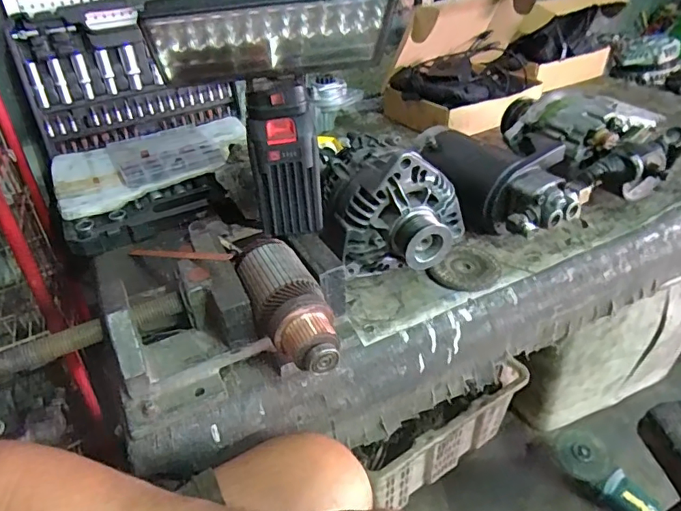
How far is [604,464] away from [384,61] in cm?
97.2

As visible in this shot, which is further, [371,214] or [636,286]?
[636,286]

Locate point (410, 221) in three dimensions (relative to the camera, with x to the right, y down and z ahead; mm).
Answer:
(81, -43, 603)

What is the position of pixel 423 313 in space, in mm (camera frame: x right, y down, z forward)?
(98, 67, 620)

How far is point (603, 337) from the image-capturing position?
95.1cm

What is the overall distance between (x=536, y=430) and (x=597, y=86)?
82.0 cm

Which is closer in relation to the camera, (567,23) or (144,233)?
(144,233)

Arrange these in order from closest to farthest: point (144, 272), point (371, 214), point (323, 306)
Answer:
point (323, 306) < point (371, 214) < point (144, 272)

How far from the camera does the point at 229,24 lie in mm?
408

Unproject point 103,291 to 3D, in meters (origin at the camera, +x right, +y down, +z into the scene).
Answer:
(-0.247, 0.036, 0.502)

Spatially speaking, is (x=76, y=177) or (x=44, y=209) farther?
(x=44, y=209)

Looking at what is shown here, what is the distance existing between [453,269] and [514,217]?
101 millimetres

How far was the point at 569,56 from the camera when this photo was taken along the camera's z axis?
1217 millimetres

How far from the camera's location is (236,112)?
1015mm

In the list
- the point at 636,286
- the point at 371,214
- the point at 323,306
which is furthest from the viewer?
the point at 636,286

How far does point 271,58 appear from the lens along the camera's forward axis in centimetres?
46.6

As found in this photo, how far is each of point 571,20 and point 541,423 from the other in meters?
0.893

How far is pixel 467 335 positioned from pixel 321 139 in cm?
48.7

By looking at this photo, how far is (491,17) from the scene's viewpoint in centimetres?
107.5

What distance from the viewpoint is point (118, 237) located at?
0.712 meters

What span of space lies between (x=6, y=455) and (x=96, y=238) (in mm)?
398

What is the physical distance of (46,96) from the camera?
0.820m

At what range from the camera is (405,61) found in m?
1.038
